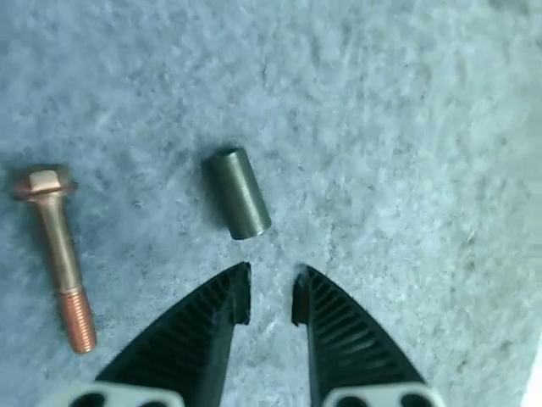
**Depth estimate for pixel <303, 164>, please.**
Approximately 16.8 cm.

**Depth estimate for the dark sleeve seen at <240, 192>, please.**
Approximately 14.7 cm.

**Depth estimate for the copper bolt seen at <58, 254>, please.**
Approximately 13.7 cm.

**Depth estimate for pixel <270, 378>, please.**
Approximately 18.4 cm.

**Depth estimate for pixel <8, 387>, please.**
Approximately 14.8 cm.

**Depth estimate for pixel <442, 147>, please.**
Approximately 18.9 cm.

